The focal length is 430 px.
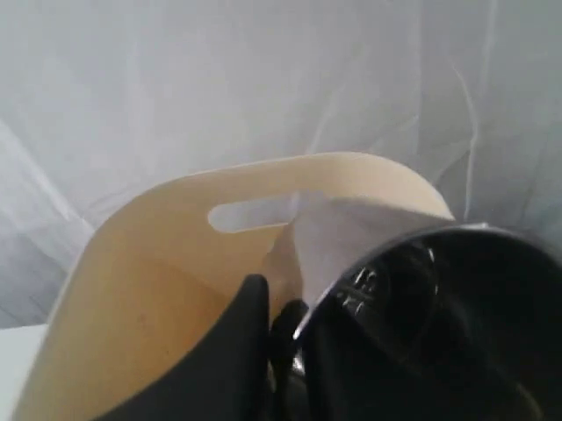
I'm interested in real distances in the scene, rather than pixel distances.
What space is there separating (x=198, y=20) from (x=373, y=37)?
110 mm

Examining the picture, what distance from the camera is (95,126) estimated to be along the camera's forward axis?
11.99 inches

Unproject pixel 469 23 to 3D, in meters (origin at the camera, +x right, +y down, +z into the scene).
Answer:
(0.120, -0.106, 0.275)

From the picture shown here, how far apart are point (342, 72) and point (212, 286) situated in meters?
0.175

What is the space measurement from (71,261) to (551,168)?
417 mm

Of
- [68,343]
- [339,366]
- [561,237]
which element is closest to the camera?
[339,366]

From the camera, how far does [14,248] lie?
37.5 centimetres

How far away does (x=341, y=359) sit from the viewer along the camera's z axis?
7.7cm

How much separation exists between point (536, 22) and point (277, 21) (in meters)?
0.164

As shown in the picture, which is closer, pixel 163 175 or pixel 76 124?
pixel 76 124

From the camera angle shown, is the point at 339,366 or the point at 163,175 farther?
the point at 163,175

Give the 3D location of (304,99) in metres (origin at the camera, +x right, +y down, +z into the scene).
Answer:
(0.017, -0.064, 0.304)

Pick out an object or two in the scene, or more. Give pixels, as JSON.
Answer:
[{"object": "steel bowl", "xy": [430, 343]}]

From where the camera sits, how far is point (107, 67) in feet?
0.915

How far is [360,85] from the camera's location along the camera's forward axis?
0.299m

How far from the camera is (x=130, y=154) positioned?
0.322m

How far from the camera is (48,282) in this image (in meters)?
0.408

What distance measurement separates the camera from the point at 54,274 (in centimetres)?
39.9
